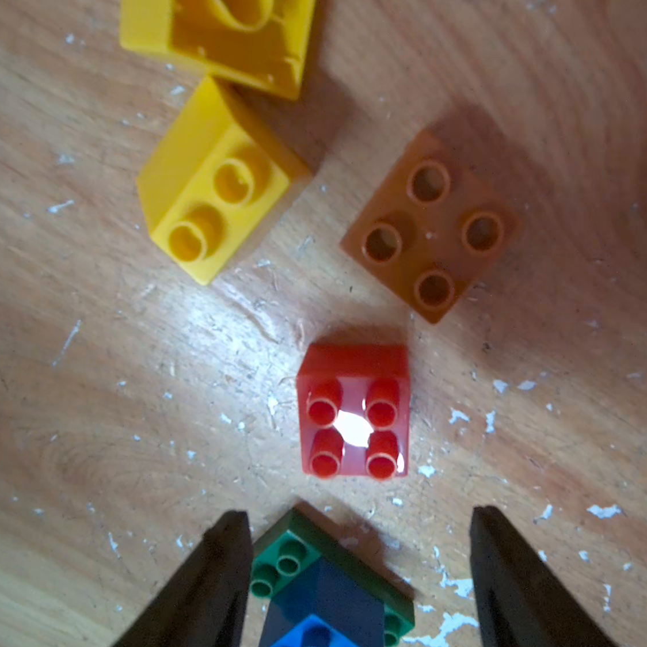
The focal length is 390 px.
Query: How far from the tips of my gripper is the red brick @ x=353, y=411? No need to be exact.
Result: The separation between the fingertips and the red brick @ x=353, y=411 measures 3 centimetres.
